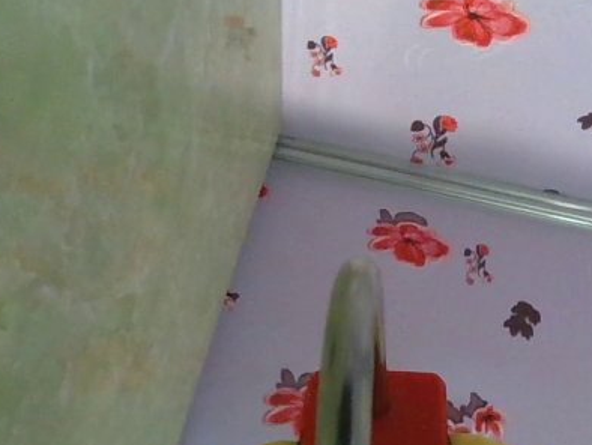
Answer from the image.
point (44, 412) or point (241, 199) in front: Point (44, 412)
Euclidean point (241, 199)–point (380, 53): 0.243 m
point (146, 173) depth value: 0.397 m
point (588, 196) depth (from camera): 0.829 m
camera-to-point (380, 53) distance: 0.717 m
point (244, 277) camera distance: 0.799 m
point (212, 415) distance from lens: 0.706 m
